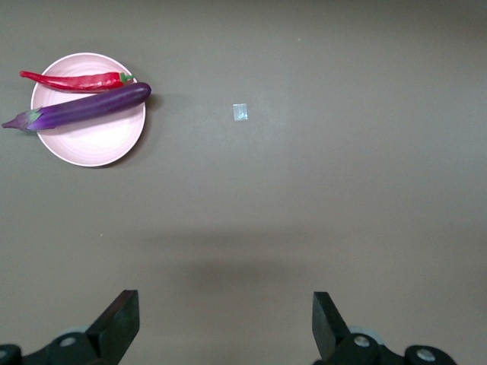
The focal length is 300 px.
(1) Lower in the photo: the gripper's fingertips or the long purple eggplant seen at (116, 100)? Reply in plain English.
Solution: The gripper's fingertips are lower in the photo.
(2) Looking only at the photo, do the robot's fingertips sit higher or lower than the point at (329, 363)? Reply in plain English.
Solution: The robot's fingertips are higher in the photo.
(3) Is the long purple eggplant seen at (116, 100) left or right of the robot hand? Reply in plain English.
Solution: From the hand's current position, the long purple eggplant seen at (116, 100) is to the left.
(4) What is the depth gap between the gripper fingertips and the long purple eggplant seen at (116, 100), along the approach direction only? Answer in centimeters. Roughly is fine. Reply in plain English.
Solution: Projected onto the approach axis, the distance from the fingertips to the long purple eggplant seen at (116, 100) comes to 34 cm.
